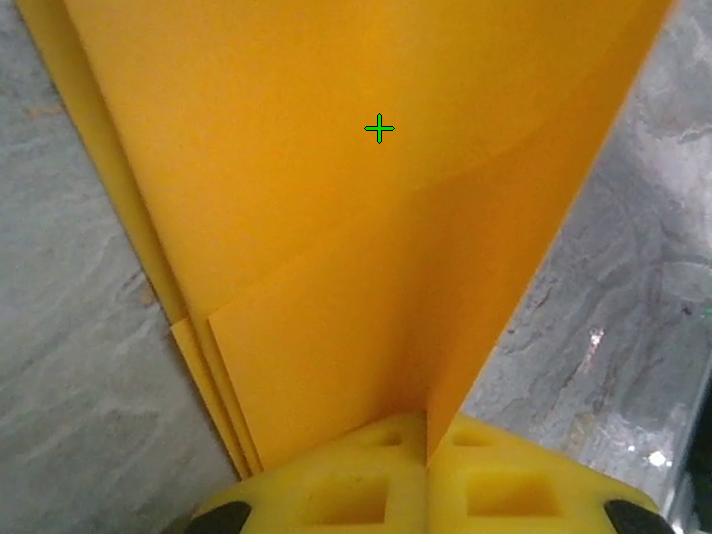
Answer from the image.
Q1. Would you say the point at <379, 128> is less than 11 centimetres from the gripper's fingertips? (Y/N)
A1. Y

